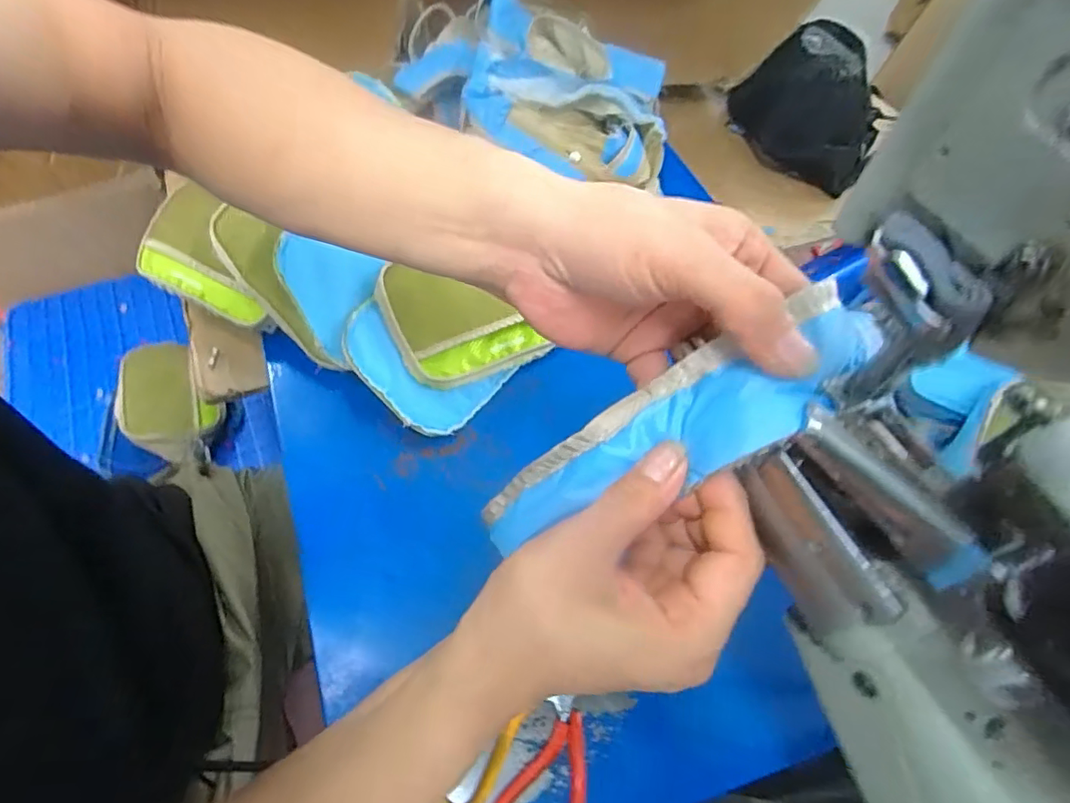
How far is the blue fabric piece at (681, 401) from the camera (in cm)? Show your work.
Opposite edges: (491, 537), (874, 320)
Real size ≈ 20.2 cm
Size in pixels = √((874 - 491)² + (537 - 320)²) = 440 px
Focal length ≈ 550 px
Distance from the camera = focal length × real size / size in pixels = 550 × 20.2 / 440 = 25.2 cm
